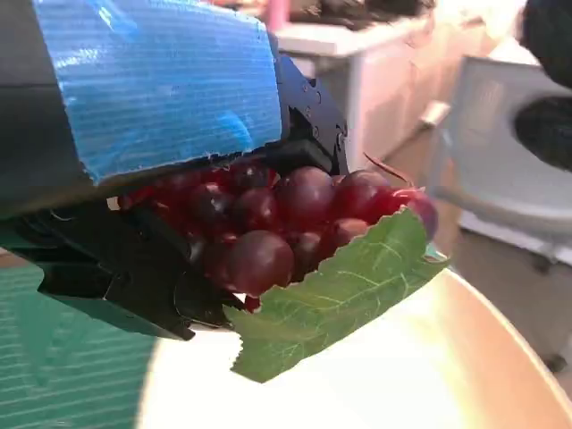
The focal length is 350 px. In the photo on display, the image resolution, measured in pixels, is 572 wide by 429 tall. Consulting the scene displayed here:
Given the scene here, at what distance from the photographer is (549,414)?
0.673ft

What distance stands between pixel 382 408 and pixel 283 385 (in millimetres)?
71

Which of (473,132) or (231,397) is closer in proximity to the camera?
(231,397)

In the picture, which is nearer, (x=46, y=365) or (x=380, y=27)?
(x=46, y=365)

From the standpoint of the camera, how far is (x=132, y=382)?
263 mm

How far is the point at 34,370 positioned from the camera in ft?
0.890

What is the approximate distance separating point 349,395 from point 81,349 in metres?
0.218

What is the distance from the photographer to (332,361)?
27.2cm

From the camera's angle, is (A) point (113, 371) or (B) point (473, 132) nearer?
(A) point (113, 371)

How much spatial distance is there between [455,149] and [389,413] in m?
0.903

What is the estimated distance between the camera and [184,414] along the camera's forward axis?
20.5cm

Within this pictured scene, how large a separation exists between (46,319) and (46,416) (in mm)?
96

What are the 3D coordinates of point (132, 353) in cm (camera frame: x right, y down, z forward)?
(-12.4, 11.2, 28.4)

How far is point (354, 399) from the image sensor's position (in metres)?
0.248

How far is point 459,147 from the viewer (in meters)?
0.969

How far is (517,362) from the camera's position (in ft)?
0.744

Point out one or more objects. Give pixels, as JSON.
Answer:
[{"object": "green leaf", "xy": [343, 297]}]

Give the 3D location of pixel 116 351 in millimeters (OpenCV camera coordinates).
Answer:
(-138, 111, 286)
